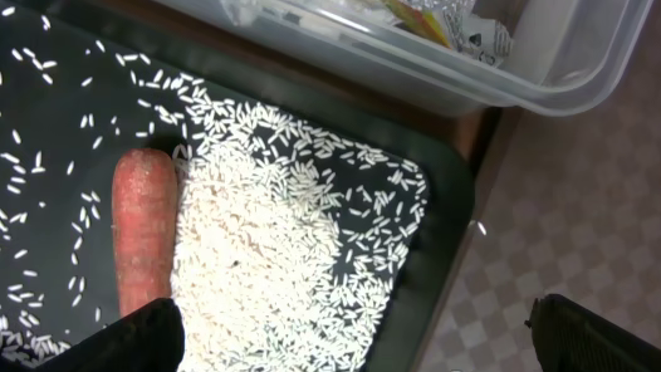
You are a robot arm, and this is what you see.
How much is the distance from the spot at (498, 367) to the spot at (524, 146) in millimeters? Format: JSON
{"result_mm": 117}
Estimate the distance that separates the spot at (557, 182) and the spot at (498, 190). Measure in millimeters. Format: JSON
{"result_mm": 32}
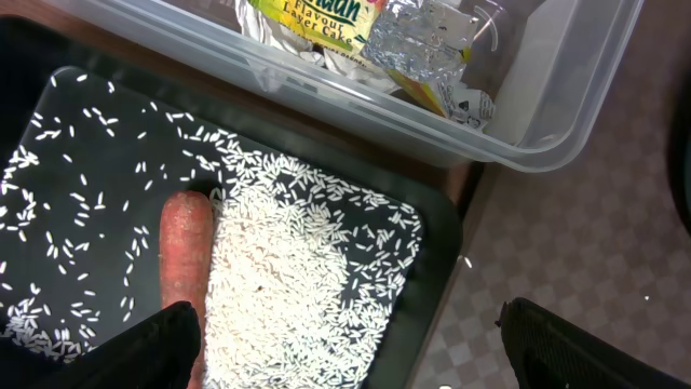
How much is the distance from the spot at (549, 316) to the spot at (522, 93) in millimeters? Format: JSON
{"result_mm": 136}
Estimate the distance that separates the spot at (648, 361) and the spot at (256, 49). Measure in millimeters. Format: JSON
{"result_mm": 283}
